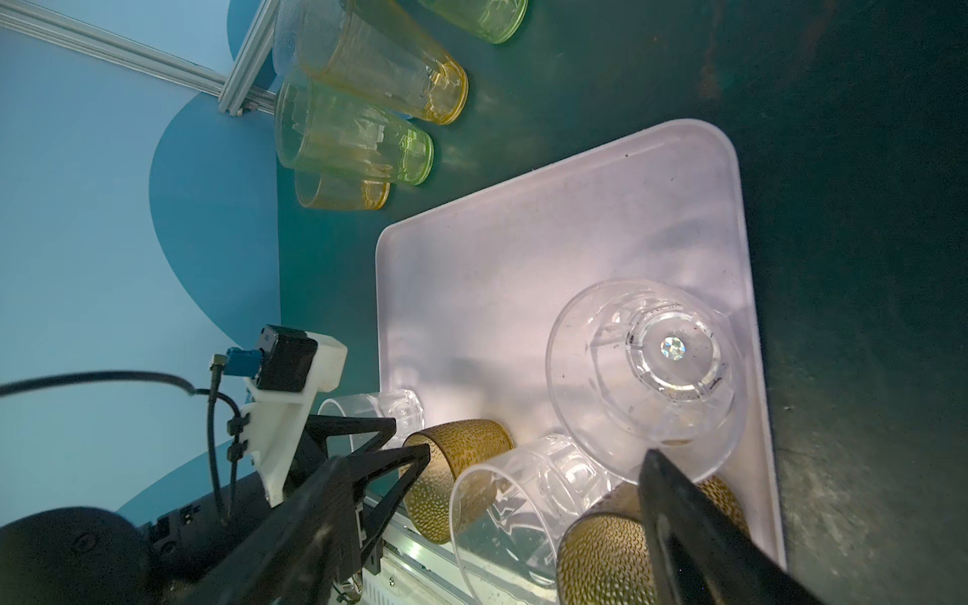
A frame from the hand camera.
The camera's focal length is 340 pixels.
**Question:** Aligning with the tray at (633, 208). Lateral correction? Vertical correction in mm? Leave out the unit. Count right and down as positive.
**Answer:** +104, -22

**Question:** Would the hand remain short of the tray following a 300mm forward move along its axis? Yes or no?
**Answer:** no

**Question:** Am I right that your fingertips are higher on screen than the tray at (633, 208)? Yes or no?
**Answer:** no

